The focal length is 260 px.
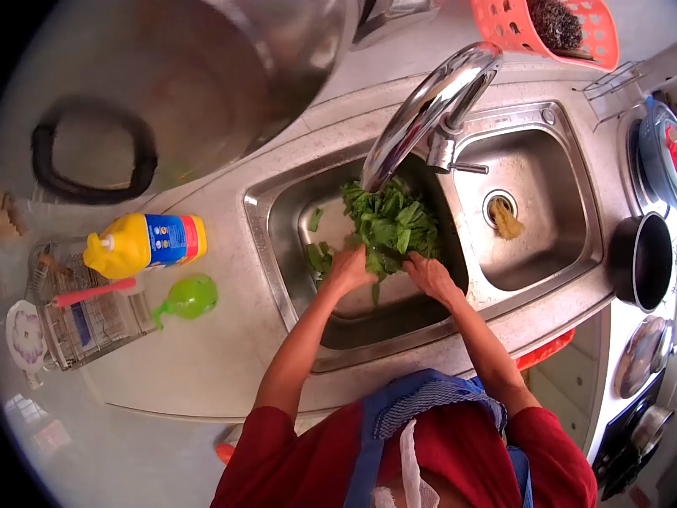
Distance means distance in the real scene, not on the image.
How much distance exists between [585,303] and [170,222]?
87.4 centimetres

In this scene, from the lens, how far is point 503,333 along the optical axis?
42.4 cm

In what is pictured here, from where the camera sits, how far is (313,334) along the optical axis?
0.407 metres

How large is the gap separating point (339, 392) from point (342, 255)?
285 millimetres

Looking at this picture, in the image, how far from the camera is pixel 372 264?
500 millimetres

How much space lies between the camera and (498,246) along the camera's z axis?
594mm

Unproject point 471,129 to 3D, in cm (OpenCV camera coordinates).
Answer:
(25.9, -25.2, 42.6)

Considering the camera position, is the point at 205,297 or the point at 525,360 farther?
the point at 525,360

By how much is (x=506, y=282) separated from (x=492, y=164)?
1.061ft

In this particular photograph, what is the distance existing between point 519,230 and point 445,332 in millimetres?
354

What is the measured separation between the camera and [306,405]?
19.96 inches

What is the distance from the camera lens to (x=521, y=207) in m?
0.575

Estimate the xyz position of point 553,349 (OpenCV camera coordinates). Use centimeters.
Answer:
(59.6, 27.7, 50.8)

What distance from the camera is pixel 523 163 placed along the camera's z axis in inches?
21.54

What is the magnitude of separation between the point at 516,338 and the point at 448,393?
12.03 inches

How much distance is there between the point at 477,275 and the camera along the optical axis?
463 millimetres

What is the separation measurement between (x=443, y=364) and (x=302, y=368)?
267mm

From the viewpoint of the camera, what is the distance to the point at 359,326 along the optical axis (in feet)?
1.881

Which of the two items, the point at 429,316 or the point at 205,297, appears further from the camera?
the point at 429,316

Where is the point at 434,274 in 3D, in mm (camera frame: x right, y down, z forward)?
(165, 37, 429)
